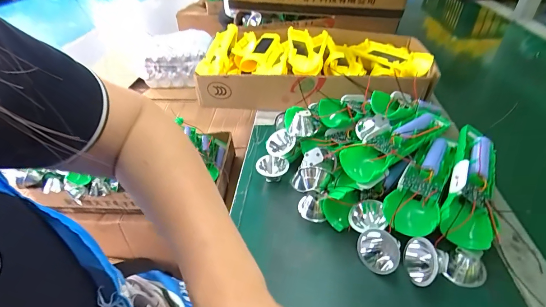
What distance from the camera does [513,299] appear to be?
27.3 centimetres

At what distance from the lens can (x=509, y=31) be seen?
968 mm

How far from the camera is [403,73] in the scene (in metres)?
0.48

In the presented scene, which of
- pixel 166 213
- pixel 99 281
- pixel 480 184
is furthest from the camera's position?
pixel 480 184

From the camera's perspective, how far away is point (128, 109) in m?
0.28

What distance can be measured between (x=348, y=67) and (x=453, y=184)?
30.9cm

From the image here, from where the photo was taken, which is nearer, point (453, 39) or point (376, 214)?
point (376, 214)

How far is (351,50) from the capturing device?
60.7 centimetres

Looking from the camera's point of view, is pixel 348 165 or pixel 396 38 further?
pixel 396 38

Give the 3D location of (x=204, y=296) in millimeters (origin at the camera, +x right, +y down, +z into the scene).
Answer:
(-43, 89, 188)

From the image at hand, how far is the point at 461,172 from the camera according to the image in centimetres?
31.4

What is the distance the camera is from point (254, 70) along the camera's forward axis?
1.826 ft

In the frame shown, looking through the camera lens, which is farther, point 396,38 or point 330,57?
point 396,38

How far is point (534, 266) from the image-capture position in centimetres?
29.5

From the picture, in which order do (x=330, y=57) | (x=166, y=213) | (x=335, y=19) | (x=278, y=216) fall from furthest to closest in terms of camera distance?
1. (x=335, y=19)
2. (x=330, y=57)
3. (x=278, y=216)
4. (x=166, y=213)

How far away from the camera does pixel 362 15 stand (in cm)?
70.0

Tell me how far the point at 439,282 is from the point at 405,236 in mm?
51

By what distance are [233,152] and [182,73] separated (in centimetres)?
47.8

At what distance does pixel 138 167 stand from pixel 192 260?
10.2 centimetres

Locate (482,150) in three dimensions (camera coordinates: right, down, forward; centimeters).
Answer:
(22.9, -0.3, 32.9)

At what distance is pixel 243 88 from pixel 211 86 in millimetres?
63

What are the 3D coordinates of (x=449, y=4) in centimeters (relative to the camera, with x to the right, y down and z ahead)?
(72.3, -61.0, 123.0)

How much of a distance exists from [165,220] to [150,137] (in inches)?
3.21
